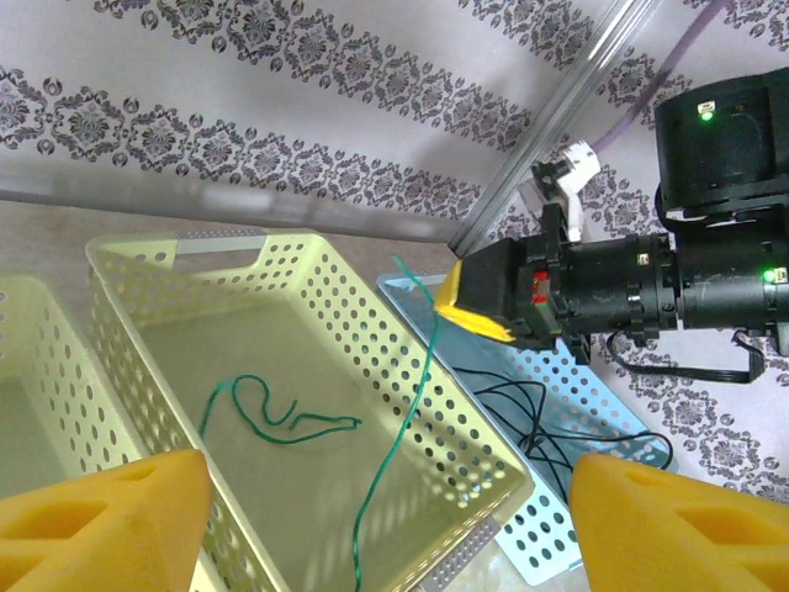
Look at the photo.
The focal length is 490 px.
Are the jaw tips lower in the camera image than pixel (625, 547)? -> no
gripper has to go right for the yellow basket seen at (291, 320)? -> no
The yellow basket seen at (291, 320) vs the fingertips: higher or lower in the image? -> higher
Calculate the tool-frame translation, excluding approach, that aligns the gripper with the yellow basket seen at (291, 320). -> 3.8 inches left and 6.0 inches down
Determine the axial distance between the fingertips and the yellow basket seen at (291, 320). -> 13.6 inches
